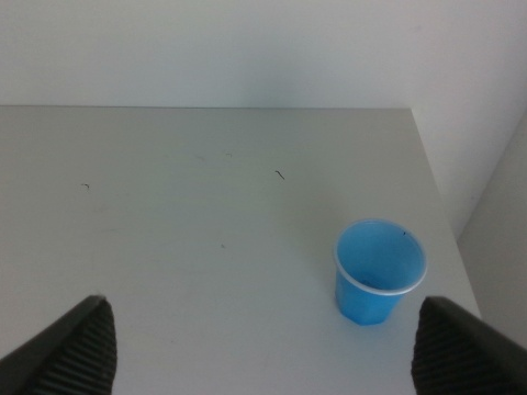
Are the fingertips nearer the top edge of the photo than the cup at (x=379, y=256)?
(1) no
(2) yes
1
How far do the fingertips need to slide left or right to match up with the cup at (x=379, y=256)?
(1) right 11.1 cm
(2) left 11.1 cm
1
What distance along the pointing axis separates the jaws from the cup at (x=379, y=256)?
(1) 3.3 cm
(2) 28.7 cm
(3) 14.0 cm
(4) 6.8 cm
2
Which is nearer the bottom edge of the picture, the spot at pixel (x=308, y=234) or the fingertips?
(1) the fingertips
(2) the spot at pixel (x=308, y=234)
1
